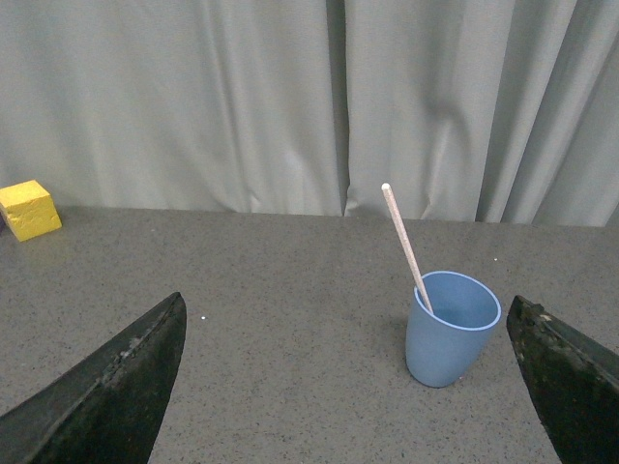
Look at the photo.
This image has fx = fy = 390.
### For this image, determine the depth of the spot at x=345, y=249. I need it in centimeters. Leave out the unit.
60.7

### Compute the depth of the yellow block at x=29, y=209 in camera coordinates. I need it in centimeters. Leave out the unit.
56.1

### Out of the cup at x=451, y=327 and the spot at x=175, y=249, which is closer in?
cup at x=451, y=327

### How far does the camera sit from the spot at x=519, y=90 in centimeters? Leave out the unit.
57.8

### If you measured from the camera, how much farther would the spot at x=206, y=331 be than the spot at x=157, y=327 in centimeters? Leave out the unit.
36.3

